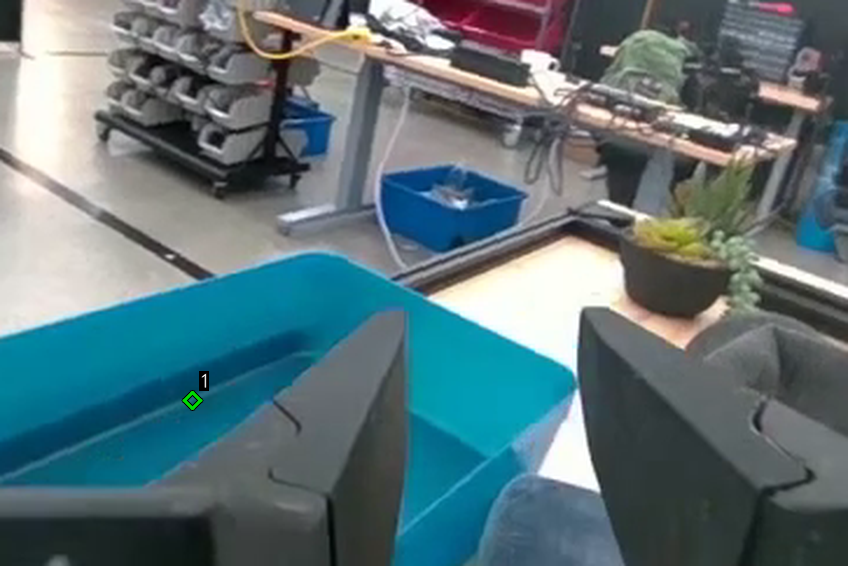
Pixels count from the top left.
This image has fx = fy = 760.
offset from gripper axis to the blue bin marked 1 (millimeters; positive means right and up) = [-136, -172]
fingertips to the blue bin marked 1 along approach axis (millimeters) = 243
